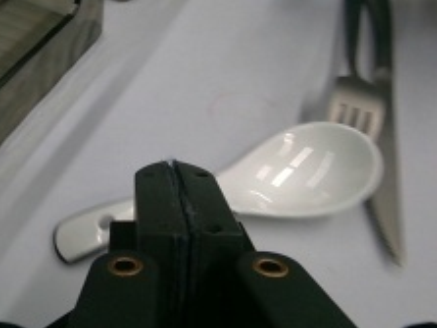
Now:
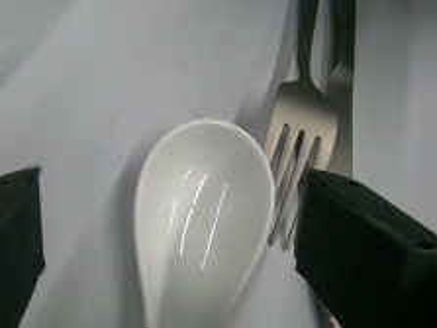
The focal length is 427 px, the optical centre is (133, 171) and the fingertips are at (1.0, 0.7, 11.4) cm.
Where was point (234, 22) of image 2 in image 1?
[293, 38]
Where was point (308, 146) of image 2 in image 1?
[362, 118]
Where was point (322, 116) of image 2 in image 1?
[371, 99]
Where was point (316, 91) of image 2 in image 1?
[364, 82]
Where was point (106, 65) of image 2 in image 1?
[201, 71]
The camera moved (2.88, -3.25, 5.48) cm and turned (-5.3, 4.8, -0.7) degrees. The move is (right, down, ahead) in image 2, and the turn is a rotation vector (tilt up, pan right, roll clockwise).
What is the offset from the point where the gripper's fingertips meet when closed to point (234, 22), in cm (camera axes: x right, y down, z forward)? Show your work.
Match in image 1: (293, 38)
Lens distortion: small
With the camera's turn undone = (293, 38) rotated by (5.3, -4.8, 0.7) degrees = (260, -1)
Disparity in x = 260 − 234 = 26 px
Pixels from centre = 260 − 133 = 127 px
Depth = (focal length × move right − pixels from centre × move ahead) ÷ disparity = (427 × 2.88 − 127 × 5.48) ÷ 26 = (1229.76 − 695.96) ÷ 26 = 533.8 ÷ 26 = 20.5 cm
Right of the camera = (x − centre x) × depth ÷ focal length = (234 − 133) × 20.5 ÷ 427 = 4.8 cm
Down from the camera = (y − centre y) × depth ÷ focal length = (22 − 171) × 20.5 ÷ 427 = -7.2 cm
From the fingertips = (right, down, depth) − fingertips = (4.8, -7.2, 20.5) − (1.0, 0.7, 11.4) = (3.8, -7.9, 9.1) cm
Is that point where the fingertips would close? no
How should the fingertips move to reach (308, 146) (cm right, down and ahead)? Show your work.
Match in image 1: (362, 118)
Lens distortion: small
With the camera's turn undone = (362, 118) rotated by (5.3, -4.8, 0.7) degrees = (322, 83)
Disparity in y = 83 − 146 = -63 px
Pixels from centre = 83 − 171 = -88 px
Depth = (focal length × move down − pixels from centre × move ahead) ÷ disparity = (427 × (-3.25) − (-88) × 5.48) ÷ (-63) = (-1387.75 − (-482.24)) ÷ (-63) = -905.51 ÷ (-63) = 14.4 cm
Right of the camera = (x − centre x) × depth ÷ focal length = (308 − 133) × 14.4 ÷ 427 = 5.9 cm
Down from the camera = (y − centre y) × depth ÷ focal length = (146 − 171) × 14.4 ÷ 427 = -0.8 cm
From the fingertips = (right, down, depth) − fingertips = (5.9, -0.8, 14.4) − (1.0, 0.7, 11.4) = (4.9, -1.5, 3.0) cm
Is that point where the fingertips would close? no
